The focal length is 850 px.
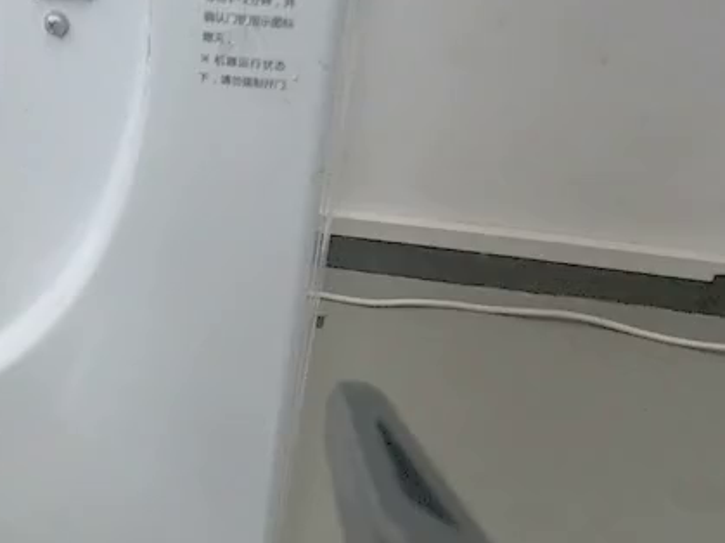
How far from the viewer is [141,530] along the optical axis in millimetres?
431

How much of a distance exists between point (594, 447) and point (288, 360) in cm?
52.6

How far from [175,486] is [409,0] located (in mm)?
554

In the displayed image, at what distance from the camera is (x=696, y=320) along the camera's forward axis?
0.960 metres

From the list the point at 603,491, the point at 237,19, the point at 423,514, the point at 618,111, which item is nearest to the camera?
the point at 423,514

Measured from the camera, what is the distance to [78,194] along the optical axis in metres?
0.335

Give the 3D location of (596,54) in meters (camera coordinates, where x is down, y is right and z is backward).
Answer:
(-0.188, 0.195, -0.840)

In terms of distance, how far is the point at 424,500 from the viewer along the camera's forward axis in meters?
0.094

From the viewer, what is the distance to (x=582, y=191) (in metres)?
0.912

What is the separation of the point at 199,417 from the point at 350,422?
28.8cm

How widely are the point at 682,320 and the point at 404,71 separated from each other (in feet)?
1.251

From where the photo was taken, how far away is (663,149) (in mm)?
885

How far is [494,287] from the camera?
0.972 m

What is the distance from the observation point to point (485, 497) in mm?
749

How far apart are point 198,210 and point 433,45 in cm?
56.8

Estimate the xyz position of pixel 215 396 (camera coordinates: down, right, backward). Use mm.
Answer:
(55, -64, -369)

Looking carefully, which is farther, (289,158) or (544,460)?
(544,460)

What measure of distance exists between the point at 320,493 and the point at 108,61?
19.25 inches

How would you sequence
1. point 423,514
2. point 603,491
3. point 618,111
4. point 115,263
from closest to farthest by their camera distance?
point 423,514 → point 115,263 → point 603,491 → point 618,111

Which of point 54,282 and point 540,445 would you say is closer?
point 54,282

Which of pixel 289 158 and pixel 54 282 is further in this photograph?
pixel 54 282

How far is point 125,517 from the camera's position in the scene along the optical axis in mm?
424

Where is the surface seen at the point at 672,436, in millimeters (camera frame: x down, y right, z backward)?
(150, 269, -838)
